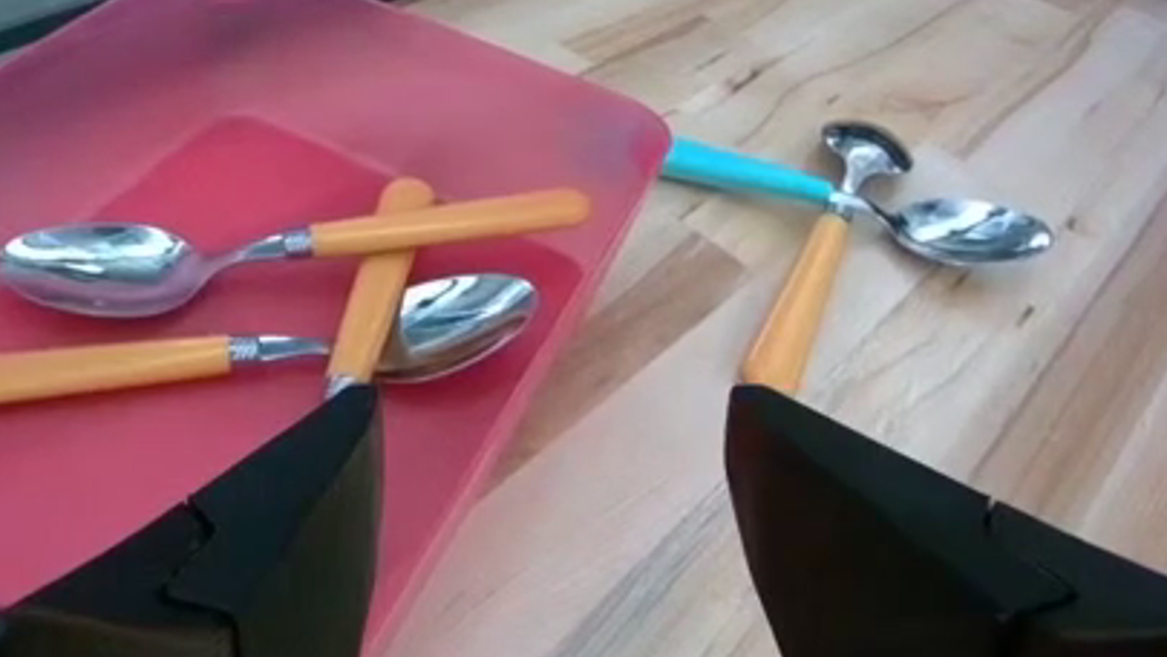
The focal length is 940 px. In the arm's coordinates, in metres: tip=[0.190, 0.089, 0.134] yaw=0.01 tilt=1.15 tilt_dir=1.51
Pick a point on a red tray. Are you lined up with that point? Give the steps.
Red tray: at (376, 79)
Where the gripper would land if lowered vertically: below the image
Offset right in the image ≈ -0.030 m
Offset up in the image ≈ 0.232 m
Image right, in the arm's axes = (cos(yaw), sin(yaw)) = (cos(0.01), sin(0.01)) = (1.000, 0.010)
Image up, in the arm's axes = (-sin(yaw), cos(yaw)) = (-0.010, 1.000)
Move = offset right · image right + offset up · image up = -0.030 · (1.000, 0.010) + 0.232 · (-0.010, 1.000) = (-0.032, 0.232) m
Target = tip + move = (0.190, 0.089) + (-0.032, 0.232) = (0.158, 0.321) m
Length of the move = √((-0.032)² + 0.232²) = 0.234 m
Lined up (within 0.02 m)? 0.234 ≥ 0.02, so no
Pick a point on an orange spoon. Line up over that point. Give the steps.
Orange spoon: at (799, 301)
Where the gripper would land if lowered vertically: below the image
Offset right in the image ≈ 0.131 m
Offset up in the image ≈ 0.167 m
Image right, in the arm's axes = (cos(yaw), sin(yaw)) = (cos(0.01), sin(0.01)) = (1.000, 0.010)
Image up, in the arm's axes = (-sin(yaw), cos(yaw)) = (-0.010, 1.000)
Move = offset right · image right + offset up · image up = 0.131 · (1.000, 0.010) + 0.167 · (-0.010, 1.000) = (0.129, 0.168) m
Target = tip + move = (0.190, 0.089) + (0.129, 0.168) = (0.319, 0.257) m
Length of the move = √(0.129² + 0.168²) = 0.212 m
Lined up before the move (within 0.02 m)? 0.212 ≥ 0.02, so no
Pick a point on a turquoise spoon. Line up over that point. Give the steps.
Turquoise spoon: at (750, 171)
Where the gripper would land if lowered vertically: below the image
Offset right in the image ≈ 0.124 m
Offset up in the image ≈ 0.234 m
Image right, in the arm's axes = (cos(yaw), sin(yaw)) = (cos(0.01), sin(0.01)) = (1.000, 0.010)
Image up, in the arm's axes = (-sin(yaw), cos(yaw)) = (-0.010, 1.000)
Move = offset right · image right + offset up · image up = 0.124 · (1.000, 0.010) + 0.234 · (-0.010, 1.000) = (0.122, 0.235) m
Target = tip + move = (0.190, 0.089) + (0.122, 0.235) = (0.312, 0.324) m
Length of the move = √(0.122² + 0.235²) = 0.265 m
Lined up before the move (within 0.02 m)? 0.265 ≥ 0.02, so no
